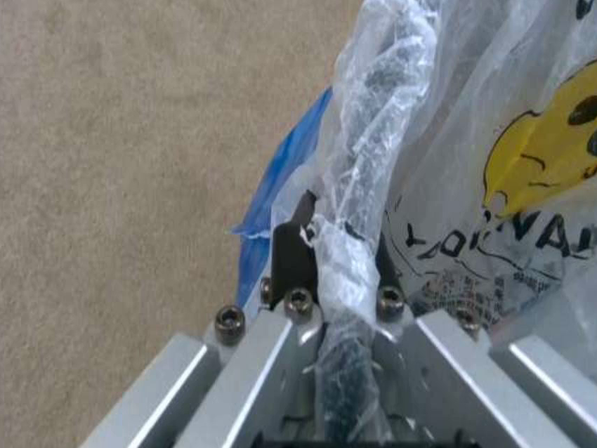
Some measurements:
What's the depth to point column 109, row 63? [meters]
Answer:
About 0.484 meters from the camera.
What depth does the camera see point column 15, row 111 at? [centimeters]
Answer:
Around 43.0 centimeters.
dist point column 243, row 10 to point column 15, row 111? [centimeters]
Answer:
Straight line: 35.0 centimeters.
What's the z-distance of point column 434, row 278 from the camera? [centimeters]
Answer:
Looks like 26.8 centimeters.
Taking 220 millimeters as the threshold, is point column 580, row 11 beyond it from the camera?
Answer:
no
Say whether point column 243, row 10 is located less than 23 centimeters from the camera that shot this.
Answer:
no
